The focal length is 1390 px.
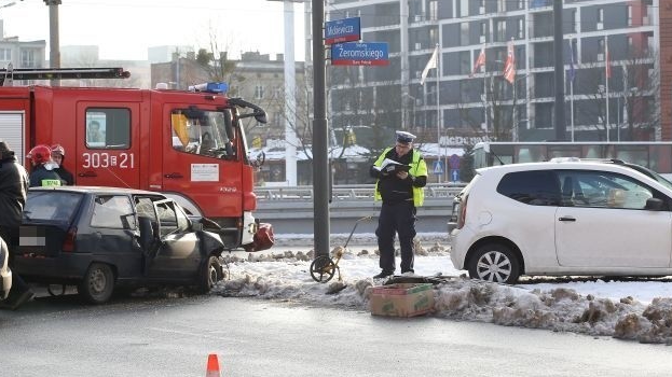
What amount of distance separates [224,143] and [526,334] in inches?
386

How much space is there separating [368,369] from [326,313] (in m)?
4.23

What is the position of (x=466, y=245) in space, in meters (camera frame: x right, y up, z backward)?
(1.57, -0.68, -16.75)

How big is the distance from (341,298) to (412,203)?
194 centimetres

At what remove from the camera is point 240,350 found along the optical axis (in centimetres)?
1209

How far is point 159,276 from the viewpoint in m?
16.5

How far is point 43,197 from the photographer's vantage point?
16238mm

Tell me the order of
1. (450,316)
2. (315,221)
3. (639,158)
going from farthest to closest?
(639,158) → (315,221) → (450,316)

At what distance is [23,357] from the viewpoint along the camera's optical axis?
1164 cm

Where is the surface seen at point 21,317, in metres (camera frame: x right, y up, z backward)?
(-3.35, -1.37, -14.87)

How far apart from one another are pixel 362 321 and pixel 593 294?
2603 mm

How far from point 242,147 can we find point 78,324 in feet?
27.6

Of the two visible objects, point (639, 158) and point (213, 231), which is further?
point (639, 158)

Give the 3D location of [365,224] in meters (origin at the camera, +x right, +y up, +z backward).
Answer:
(0.78, -0.96, -37.14)

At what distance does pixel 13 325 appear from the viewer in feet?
45.9

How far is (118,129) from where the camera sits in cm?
2144

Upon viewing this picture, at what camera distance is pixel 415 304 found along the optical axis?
14.6 meters

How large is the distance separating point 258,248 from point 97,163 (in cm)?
280

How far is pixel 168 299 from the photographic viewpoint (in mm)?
16763

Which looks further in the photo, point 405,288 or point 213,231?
point 213,231

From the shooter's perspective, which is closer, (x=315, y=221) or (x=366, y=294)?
(x=366, y=294)

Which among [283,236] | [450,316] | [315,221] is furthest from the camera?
[283,236]

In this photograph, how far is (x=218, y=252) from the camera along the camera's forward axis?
17.5 m
